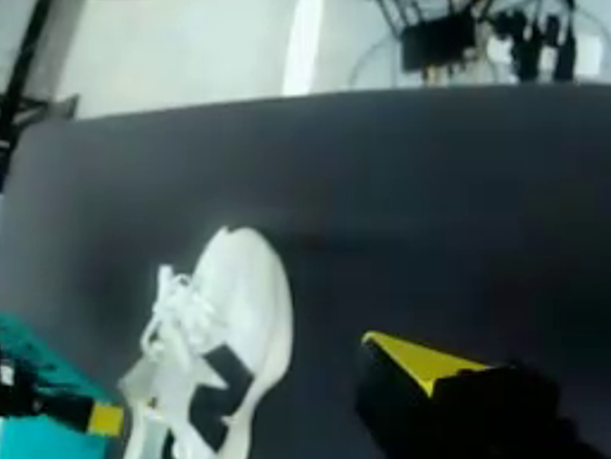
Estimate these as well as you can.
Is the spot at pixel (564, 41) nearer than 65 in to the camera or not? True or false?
true
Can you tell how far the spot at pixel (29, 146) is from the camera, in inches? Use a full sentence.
The spot at pixel (29, 146) is at a depth of 36.7 in.
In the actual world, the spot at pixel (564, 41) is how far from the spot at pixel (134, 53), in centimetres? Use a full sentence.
The real-world distance between the spot at pixel (564, 41) and the spot at pixel (134, 53) is approximately 192.9 cm.
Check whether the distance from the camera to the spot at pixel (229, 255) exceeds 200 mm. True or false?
true
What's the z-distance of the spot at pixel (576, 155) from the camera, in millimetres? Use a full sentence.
From the viewpoint of this photo, the spot at pixel (576, 155) is 349 mm away.
